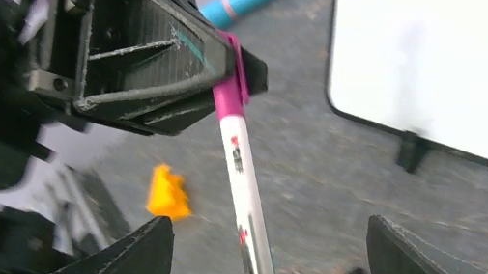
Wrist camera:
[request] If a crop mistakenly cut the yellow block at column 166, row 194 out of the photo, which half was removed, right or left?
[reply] left
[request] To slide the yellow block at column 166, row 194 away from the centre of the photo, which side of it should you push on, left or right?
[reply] right
